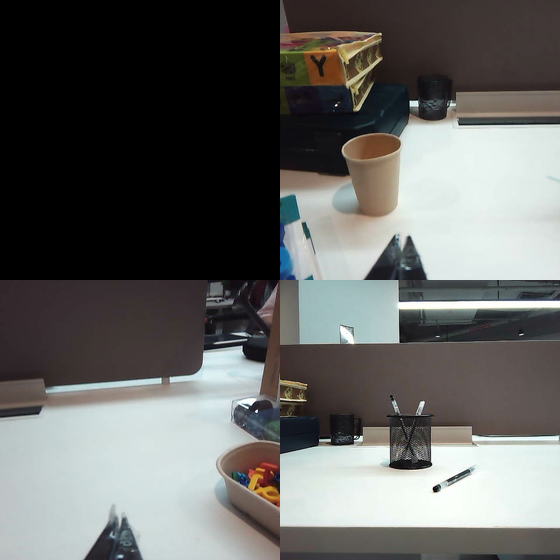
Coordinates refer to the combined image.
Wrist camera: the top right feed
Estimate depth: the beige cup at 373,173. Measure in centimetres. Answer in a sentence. The distance between the lens and the beige cup at 373,173 is 32.1 cm.
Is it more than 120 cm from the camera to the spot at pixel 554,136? No.
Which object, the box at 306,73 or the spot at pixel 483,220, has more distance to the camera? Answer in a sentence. From the camera's viewpoint, the farther of the box at 306,73 and the spot at pixel 483,220 is the box at 306,73.
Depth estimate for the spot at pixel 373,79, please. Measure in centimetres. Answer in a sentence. The distance between the lens and the spot at pixel 373,79 is 65.1 cm.
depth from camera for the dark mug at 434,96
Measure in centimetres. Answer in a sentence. The estimated depth of the dark mug at 434,96 from the camera is 64.1 cm.
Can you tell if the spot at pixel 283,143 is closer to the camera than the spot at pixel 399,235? No.
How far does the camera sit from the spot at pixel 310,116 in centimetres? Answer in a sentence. The z-distance from the camera to the spot at pixel 310,116 is 44.9 cm.
